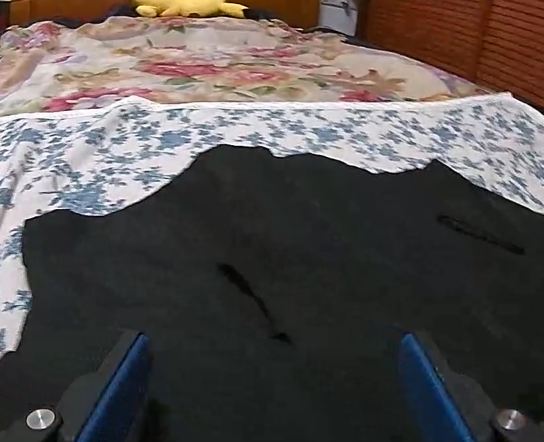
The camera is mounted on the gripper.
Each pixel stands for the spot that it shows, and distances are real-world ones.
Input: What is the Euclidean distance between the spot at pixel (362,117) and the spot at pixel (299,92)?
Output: 6.3 in
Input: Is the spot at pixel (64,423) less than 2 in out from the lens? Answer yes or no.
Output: no
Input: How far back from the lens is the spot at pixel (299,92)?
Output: 30.7 in
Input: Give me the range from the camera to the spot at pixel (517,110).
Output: 29.7 in
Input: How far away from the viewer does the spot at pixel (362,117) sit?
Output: 26.9 in
